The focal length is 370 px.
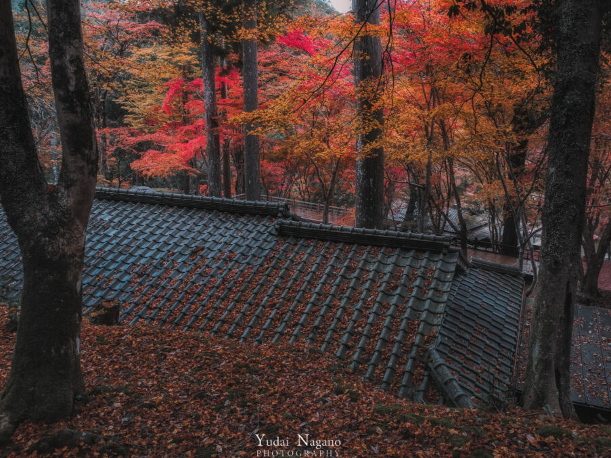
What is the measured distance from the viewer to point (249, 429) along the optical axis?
322 centimetres

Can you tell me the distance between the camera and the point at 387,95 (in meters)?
9.66

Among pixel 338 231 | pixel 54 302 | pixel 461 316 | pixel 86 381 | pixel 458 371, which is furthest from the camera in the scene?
pixel 338 231

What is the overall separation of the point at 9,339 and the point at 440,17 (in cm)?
1244

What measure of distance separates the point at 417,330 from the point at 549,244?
193 cm

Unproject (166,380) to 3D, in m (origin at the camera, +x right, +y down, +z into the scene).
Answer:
(-1.53, 1.66, 3.98)

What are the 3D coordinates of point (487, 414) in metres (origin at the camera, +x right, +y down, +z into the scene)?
(1.68, 1.71, 3.43)

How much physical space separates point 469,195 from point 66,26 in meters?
23.4

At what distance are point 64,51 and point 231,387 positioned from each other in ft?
11.3

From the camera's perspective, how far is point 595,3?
3851 millimetres

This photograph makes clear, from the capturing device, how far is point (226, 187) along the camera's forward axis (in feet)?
64.1

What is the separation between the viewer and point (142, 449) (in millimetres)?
2852

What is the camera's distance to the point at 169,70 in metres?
17.8

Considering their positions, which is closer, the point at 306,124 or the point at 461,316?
the point at 461,316

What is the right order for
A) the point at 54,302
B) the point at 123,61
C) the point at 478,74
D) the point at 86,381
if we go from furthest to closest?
the point at 123,61 → the point at 478,74 → the point at 86,381 → the point at 54,302

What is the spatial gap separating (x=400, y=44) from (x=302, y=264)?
9.01 metres

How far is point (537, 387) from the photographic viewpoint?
393 cm

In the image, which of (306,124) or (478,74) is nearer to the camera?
(478,74)

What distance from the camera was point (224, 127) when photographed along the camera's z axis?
1743 cm

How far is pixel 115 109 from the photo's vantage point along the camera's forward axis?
86.4ft

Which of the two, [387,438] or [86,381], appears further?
[86,381]

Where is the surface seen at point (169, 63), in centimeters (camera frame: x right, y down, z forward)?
(-748, -906, 1998)

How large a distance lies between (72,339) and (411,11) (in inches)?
472
